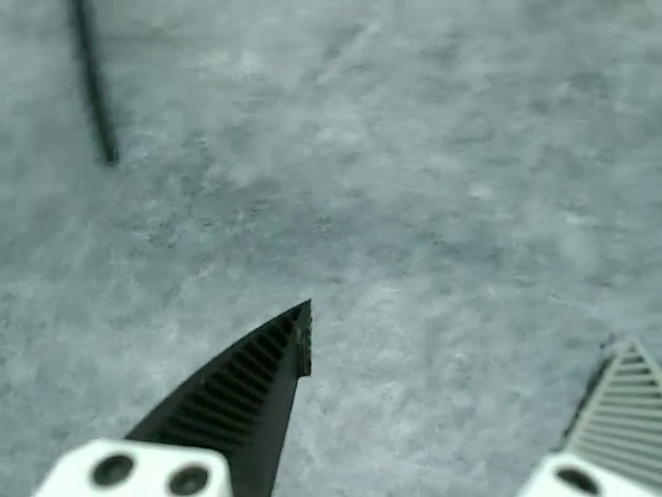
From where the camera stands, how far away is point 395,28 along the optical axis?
0.471ft

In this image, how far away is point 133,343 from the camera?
0.157m

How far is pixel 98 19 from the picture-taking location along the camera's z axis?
15.1cm

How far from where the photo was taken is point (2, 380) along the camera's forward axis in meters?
0.161

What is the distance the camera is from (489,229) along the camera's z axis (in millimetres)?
145

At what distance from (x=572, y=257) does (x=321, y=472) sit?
0.106m

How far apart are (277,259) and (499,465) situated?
97mm

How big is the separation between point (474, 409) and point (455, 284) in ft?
0.134

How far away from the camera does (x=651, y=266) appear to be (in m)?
0.142

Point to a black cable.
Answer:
(94, 84)

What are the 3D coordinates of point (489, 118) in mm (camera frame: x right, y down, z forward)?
(49, -40, 143)

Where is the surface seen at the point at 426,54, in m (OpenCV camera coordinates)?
(0.029, -0.059, 0.143)

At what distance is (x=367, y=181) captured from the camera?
0.147 metres

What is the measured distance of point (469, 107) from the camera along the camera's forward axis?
14.3 centimetres

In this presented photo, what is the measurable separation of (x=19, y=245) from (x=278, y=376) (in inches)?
4.38

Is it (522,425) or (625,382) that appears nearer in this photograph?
(625,382)

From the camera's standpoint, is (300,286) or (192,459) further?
(300,286)

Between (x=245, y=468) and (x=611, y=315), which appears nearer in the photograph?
(x=245, y=468)
